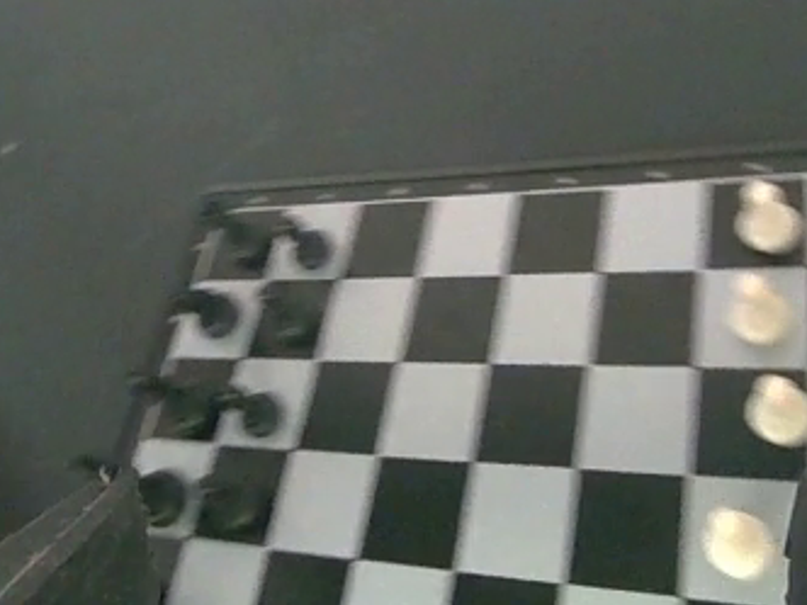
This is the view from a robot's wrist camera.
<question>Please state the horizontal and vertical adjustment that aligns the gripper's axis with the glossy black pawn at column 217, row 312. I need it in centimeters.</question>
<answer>The gripper should go 8.8 centimeters left and 11.3 centimeters down.</answer>
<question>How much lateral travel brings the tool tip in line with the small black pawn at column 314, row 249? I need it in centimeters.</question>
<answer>Estimate: 5.3 centimeters left.</answer>
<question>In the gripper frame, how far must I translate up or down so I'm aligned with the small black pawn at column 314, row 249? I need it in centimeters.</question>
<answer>For the arm to point straight at the small black pawn at column 314, row 249, its up/down shift in the end effector's frame is 9.3 centimeters down.</answer>
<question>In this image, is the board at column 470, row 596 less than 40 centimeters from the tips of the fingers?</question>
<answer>Yes.</answer>
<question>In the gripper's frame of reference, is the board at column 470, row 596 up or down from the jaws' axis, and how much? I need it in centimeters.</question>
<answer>The gripper's vertical error to the board at column 470, row 596, expressed in its own frame, is 14.0 centimeters down.</answer>
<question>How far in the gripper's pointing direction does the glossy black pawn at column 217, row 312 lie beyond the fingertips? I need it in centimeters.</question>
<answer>21.8 centimeters more.</answer>
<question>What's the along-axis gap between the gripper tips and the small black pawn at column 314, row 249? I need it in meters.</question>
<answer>0.229 meters from the fingertips.</answer>
